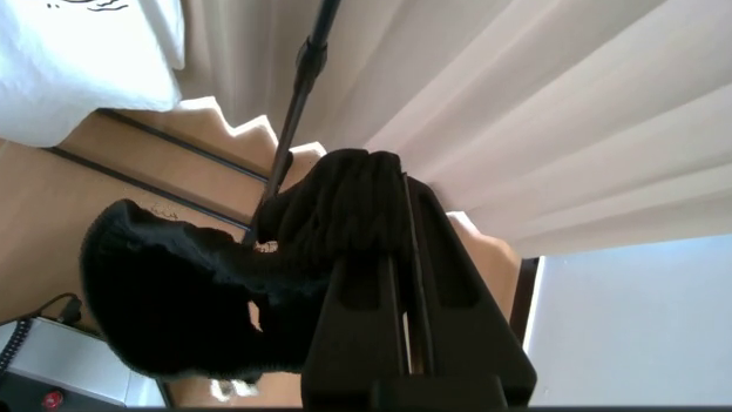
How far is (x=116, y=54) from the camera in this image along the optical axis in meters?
0.683

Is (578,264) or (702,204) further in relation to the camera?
(578,264)

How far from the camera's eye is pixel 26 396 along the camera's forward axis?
724mm

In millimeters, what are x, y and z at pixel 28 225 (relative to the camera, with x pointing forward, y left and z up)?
(1007, 898, -53)

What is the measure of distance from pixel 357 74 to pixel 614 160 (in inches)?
23.20

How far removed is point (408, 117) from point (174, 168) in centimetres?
74.2

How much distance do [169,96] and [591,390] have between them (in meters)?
1.286

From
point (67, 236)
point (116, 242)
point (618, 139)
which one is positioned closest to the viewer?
point (116, 242)

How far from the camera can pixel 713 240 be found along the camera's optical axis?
0.896m

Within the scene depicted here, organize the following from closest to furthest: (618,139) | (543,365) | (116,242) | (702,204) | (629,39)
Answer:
1. (116,242)
2. (629,39)
3. (618,139)
4. (702,204)
5. (543,365)

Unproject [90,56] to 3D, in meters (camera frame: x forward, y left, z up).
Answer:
(0.673, 0.490, 0.265)

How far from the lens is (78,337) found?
772 mm

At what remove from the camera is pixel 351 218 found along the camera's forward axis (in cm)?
9.8

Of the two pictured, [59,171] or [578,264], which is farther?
[578,264]

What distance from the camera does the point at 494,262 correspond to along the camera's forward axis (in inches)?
57.95

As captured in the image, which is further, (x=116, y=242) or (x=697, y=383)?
(x=697, y=383)

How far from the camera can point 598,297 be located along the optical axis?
3.668 ft

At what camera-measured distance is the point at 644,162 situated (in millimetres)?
771

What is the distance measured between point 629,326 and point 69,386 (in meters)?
1.302

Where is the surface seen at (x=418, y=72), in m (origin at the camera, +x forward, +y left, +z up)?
(0.733, -0.100, 0.256)

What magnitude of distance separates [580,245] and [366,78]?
0.855m

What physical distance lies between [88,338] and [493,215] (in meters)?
1.145

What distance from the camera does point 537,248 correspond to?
4.509 feet
